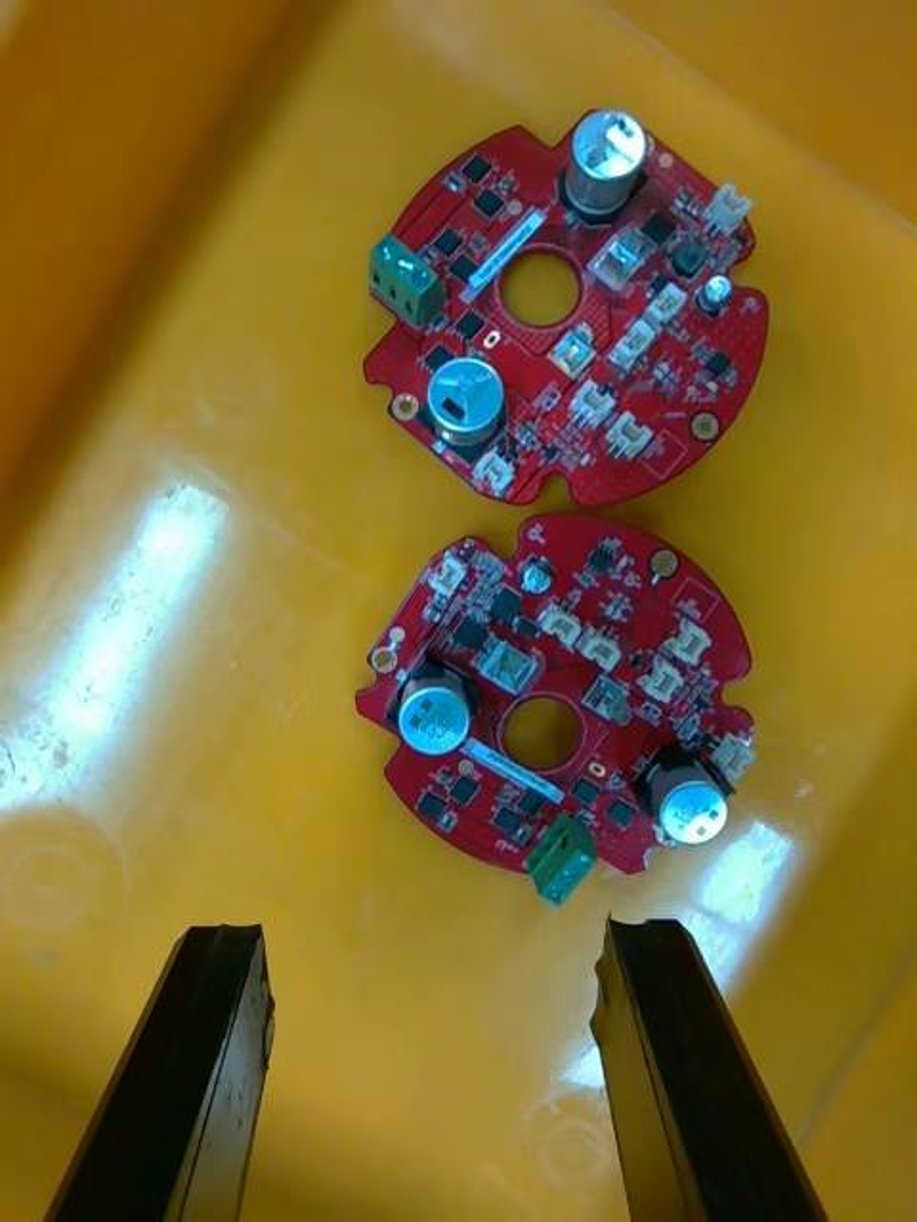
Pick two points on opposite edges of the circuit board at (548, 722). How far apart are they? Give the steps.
True size ≈ 8.9 cm
Opposite edges: (464, 849), (667, 546)
Apparent size = √((667 − 464)² + (849 − 546)²) = 365 px
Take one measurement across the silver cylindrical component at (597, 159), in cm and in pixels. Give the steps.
True size ≈ 1.5 cm
Opposite edges: (572, 147), (635, 177)
Apparent size = √((635 − 572)² + (177 − 147)²) = 70 px
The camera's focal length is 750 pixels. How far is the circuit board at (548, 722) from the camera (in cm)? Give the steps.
Depth = focal length × true size ÷ apparent size = 750 × 8.9 ÷ 365 = 18.3 cm
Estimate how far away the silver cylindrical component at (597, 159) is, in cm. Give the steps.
Depth = focal length × true size ÷ apparent size = 750 × 1.5 ÷ 70 = 16.1 cm
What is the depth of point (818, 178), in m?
0.185
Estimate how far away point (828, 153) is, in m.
0.182
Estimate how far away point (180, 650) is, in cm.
18.1
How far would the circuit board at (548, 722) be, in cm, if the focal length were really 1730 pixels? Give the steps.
Depth = focal length × true size ÷ apparent size = 1730 × 8.9 ÷ 365 = 42.2 cm
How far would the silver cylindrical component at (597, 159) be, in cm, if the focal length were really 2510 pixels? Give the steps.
Depth = focal length × true size ÷ apparent size = 2510 × 1.5 ÷ 70 = 53.8 cm
